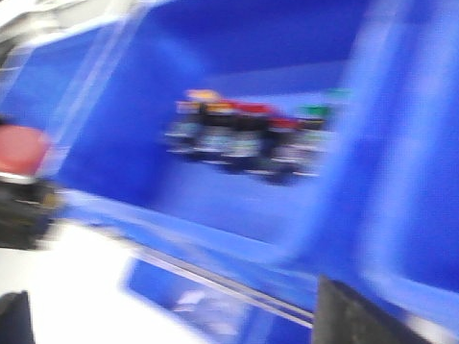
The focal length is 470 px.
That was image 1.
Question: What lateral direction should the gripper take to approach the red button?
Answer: Left

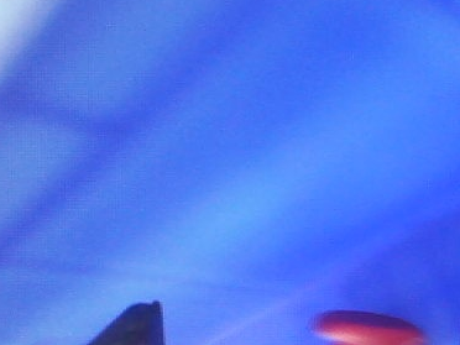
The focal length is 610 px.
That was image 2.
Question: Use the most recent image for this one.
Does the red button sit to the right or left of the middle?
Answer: Right

